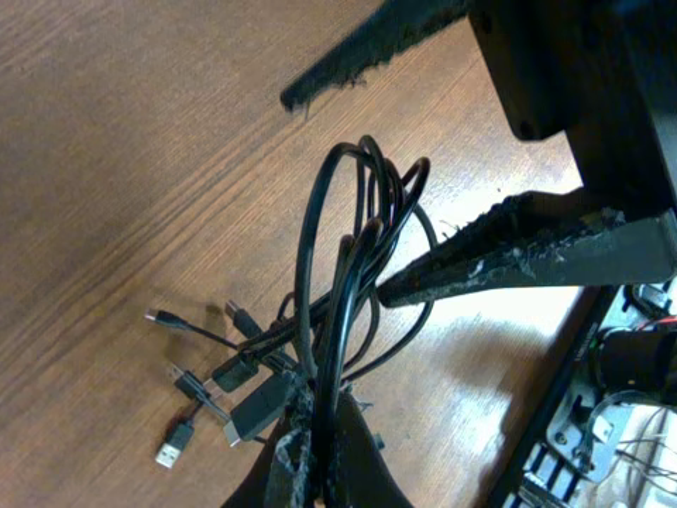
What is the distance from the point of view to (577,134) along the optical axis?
0.14 m

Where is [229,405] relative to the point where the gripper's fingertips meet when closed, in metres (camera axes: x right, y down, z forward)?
(-0.077, 0.076, 0.234)

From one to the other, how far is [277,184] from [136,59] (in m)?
0.15

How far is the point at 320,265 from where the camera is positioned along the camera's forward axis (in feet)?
1.22

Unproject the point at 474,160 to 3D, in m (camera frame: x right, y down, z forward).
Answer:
(0.131, -0.090, 0.442)

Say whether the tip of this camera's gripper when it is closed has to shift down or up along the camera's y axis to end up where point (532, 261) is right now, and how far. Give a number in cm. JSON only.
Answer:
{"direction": "up", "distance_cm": 3.2}

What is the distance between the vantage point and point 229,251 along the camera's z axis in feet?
1.15

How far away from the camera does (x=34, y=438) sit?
0.29 meters

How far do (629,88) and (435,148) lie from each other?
0.33 m

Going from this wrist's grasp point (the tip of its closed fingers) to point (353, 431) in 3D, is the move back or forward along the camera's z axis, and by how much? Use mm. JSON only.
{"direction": "back", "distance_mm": 21}

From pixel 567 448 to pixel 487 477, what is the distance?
2.81 inches

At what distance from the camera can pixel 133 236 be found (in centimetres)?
33.0

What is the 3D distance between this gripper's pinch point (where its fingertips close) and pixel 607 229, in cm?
8.5

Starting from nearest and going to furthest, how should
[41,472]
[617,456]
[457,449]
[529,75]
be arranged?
1. [529,75]
2. [41,472]
3. [457,449]
4. [617,456]

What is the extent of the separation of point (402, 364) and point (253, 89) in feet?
0.85

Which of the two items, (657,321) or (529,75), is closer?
(529,75)

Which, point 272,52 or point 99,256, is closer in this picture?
point 99,256

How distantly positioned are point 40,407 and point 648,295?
0.51m

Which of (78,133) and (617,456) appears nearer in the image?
(78,133)

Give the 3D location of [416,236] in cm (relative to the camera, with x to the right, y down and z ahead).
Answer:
(6.9, -1.6, 40.6)

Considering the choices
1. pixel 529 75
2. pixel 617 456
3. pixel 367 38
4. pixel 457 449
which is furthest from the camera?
pixel 617 456

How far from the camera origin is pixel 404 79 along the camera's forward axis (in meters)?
0.43

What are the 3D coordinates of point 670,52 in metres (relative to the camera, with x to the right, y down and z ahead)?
(0.076, -0.046, 0.105)

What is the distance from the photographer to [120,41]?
13.93 inches

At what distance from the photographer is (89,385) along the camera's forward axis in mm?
304

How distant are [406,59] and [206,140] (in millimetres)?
210

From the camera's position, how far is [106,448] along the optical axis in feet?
0.98
